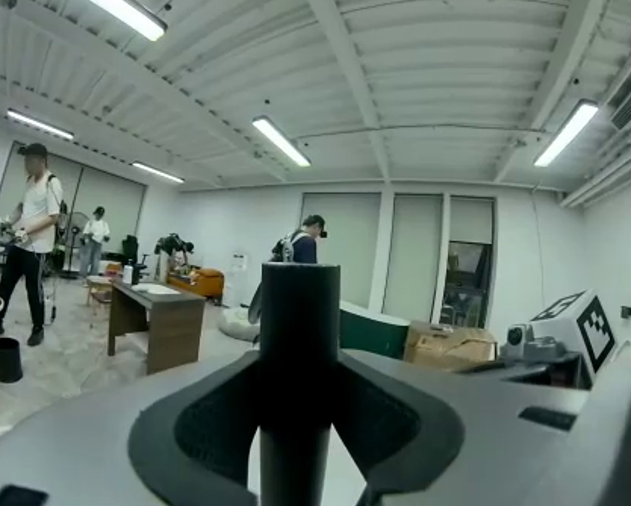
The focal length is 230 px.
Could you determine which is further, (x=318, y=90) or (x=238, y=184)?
(x=238, y=184)

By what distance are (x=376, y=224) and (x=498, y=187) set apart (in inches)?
82.80

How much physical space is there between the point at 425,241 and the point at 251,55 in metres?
3.427

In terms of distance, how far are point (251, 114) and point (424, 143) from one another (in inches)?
88.20

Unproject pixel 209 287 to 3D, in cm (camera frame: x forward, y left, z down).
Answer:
(432.9, 214.8, 71.6)

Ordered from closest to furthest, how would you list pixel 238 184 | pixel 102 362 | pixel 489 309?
pixel 102 362
pixel 489 309
pixel 238 184

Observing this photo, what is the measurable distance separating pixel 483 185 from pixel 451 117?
1.673 m

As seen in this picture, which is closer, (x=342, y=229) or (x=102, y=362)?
(x=102, y=362)

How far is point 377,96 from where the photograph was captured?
198.0cm

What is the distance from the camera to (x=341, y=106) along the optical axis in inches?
87.60

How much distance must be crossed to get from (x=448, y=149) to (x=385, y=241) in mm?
1680

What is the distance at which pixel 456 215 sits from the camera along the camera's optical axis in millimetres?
3403

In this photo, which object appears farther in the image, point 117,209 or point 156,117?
point 117,209

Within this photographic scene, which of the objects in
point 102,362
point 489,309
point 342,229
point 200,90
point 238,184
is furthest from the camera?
point 238,184

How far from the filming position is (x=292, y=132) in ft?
9.389

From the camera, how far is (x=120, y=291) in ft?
5.019

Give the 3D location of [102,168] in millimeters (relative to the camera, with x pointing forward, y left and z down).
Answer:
(3501, 4568, -1791)

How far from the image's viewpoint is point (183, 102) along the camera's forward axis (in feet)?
6.747

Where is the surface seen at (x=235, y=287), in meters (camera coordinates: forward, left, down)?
(4.376, 1.601, 0.698)

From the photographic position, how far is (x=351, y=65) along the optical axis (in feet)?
4.925

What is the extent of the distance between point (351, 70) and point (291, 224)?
3.012 meters

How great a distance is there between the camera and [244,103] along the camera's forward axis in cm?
225.8

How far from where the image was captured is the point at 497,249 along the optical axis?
300.5 centimetres
